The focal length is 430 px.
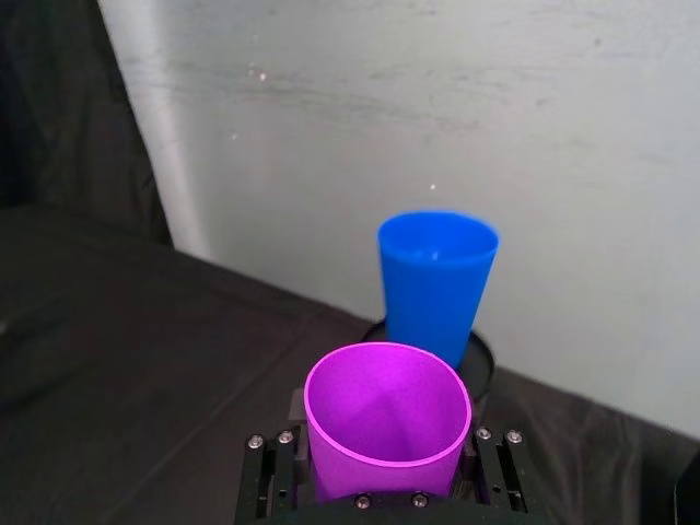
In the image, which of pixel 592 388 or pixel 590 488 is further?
pixel 592 388

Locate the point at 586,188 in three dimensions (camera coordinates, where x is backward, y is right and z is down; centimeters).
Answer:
(-55.6, 30.9, -9.7)

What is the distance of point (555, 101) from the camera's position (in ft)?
1.739

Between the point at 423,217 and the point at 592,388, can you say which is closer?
the point at 423,217

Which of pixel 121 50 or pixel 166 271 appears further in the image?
pixel 121 50

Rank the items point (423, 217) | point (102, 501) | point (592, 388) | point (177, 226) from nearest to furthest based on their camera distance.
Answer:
point (423, 217), point (102, 501), point (592, 388), point (177, 226)

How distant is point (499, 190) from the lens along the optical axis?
615 mm

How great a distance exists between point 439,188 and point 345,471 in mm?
589

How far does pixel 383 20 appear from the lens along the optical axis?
589 mm

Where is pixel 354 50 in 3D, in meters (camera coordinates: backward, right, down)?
(-0.629, 0.008, -0.312)

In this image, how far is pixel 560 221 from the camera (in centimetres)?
59.1

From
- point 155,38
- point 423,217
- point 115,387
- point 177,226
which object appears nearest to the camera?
point 423,217

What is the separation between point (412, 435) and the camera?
0.529ft

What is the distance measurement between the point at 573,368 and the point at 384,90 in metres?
0.528

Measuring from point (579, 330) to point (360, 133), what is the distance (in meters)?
0.455

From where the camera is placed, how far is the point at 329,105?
2.267ft

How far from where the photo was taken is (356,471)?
0.113 meters

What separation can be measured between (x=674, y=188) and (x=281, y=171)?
23.56 inches

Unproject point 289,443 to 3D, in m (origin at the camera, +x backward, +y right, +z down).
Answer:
(-0.138, -0.019, 0.058)

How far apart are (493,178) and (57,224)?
0.647 m

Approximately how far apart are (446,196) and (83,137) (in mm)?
650

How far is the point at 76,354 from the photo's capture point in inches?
15.81

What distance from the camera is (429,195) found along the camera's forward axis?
0.674 meters
